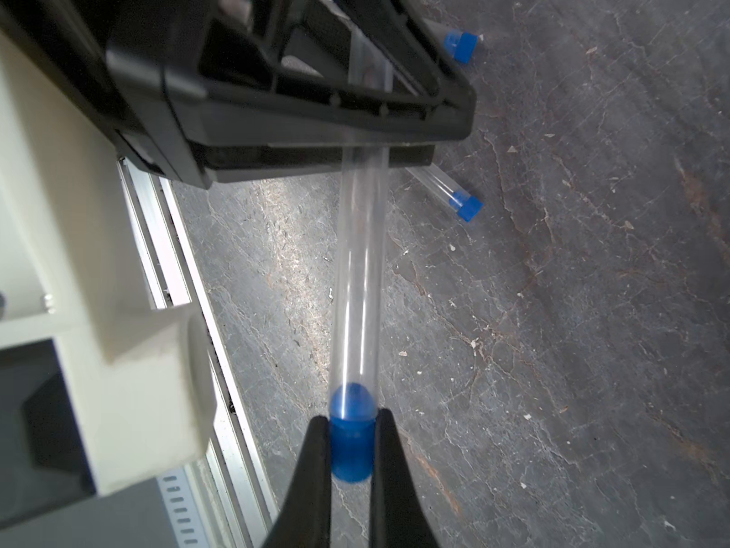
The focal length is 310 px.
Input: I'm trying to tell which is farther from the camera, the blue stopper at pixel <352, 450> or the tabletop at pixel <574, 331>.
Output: The tabletop lies farther out.
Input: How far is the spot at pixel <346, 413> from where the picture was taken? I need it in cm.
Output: Roughly 8.8 cm.
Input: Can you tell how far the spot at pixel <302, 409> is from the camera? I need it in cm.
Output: I'd estimate 27.7 cm.
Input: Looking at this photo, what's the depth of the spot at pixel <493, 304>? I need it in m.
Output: Roughly 0.241 m from the viewpoint.
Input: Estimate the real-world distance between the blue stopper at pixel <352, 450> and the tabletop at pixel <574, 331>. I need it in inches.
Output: ~8.4 in
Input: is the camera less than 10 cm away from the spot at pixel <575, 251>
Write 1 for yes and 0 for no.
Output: 0
